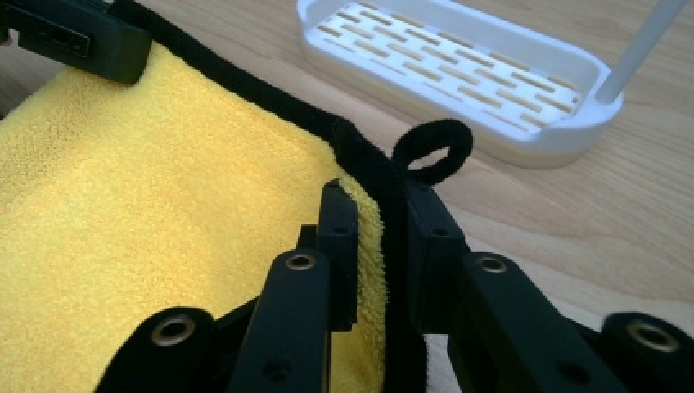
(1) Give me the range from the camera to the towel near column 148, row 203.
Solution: 4.8in
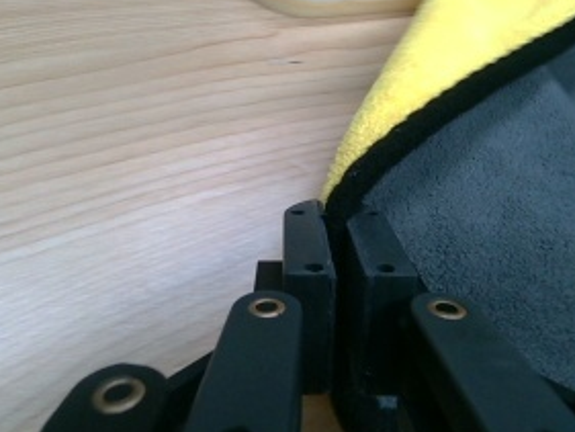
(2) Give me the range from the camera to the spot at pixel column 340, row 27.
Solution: 9.3in
